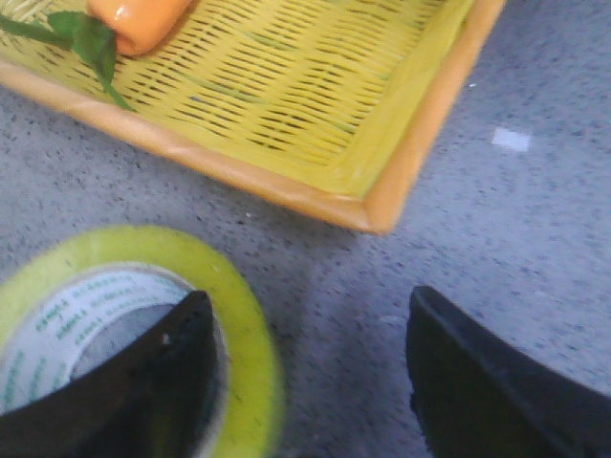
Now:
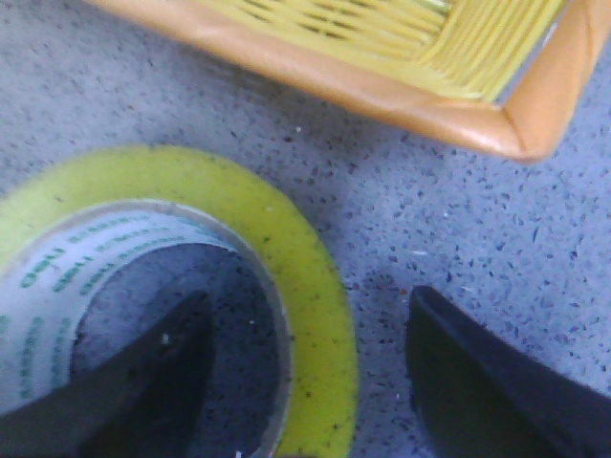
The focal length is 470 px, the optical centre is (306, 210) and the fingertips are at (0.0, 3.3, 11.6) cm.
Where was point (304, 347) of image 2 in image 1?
[239, 368]
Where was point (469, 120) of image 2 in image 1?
[341, 207]
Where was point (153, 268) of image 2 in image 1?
[132, 324]
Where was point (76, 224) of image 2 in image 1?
[80, 281]
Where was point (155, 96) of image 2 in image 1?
[140, 190]
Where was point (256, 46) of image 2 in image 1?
[208, 158]
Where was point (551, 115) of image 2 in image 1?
[387, 204]
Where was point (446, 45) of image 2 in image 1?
[348, 157]
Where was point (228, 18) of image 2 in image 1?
[191, 141]
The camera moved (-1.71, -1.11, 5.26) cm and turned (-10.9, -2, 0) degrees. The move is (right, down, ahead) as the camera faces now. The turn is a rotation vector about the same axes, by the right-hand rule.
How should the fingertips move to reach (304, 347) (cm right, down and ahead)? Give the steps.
In image 1: (239, 368)
Lens distortion: small
With the camera's turn undone = (239, 368) rotated by (10.9, 2, 0) degrees = (258, 273)
Disparity in y = 273 - 347 = -74 px
Pixels from centre = 273 - 210 = 63 px
Depth = (focal length * move down - pixels from centre * move ahead) / disparity = (470 * (-1.11) - 63 * 5.26) / (-74) = (-521.7 - 331.38) / (-74) = -853.08 / (-74) = 11.5 cm
Right of the camera = (x - centre x) * depth / focal length = (304 - 306) * 11.5 / 470 = 0.0 cm
Down from the camera = (y - centre y) * depth / focal length = (347 - 210) * 11.5 / 470 = 3.4 cm
From the fingertips = (right, down, depth) - fingertips = (0.0, 3.4, 11.5) - (0.0, 3.3, 11.6) = (0.0, 0.1, -0.1) cm
Would the fingertips close on that exact spot? yes
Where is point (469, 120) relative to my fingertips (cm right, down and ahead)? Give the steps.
In image 1: (341, 207)
Lens distortion: small
With the camera's turn undone = (341, 207) rotated by (10.9, 2, 0) degrees = (358, 116)
Disparity in x = 358 - 469 = -111 px
Pixels from centre = 358 - 306 = 52 px
Depth = (focal length * move right - pixels from centre * move ahead) / disparity = (470 * (-1.71) - 52 * 5.26) / (-111) = (-803.7 - 273.52) / (-111) = -1077.22 / (-111) = 9.7 cm
Right of the camera = (x - centre x) * depth / focal length = (469 - 306) * 9.7 / 470 = 3.4 cm
Down from the camera = (y - centre y) * depth / focal length = (120 - 210) * 9.7 / 470 = -1.9 cm
From the fingertips = (right, down, depth) - fingertips = (3.4, -1.9, 9.7) - (0.0, 3.3, 11.6) = (3.4, -5.2, -1.9) cm
Would the fingertips close on that exact spot? no
